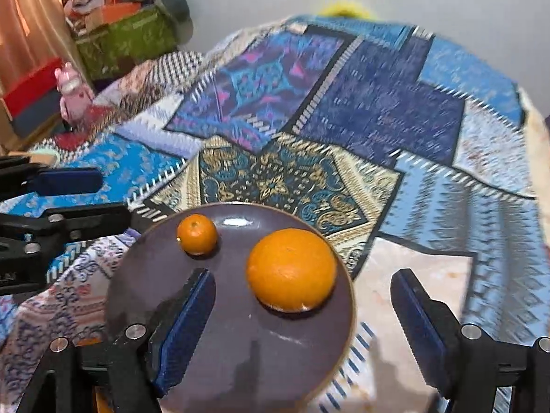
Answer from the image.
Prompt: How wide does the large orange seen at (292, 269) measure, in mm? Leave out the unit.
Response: 64

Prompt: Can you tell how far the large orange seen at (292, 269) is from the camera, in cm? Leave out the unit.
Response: 19.0

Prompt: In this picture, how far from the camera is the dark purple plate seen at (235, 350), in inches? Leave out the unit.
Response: 7.2

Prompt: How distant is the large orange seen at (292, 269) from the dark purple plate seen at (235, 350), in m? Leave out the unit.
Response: 0.074

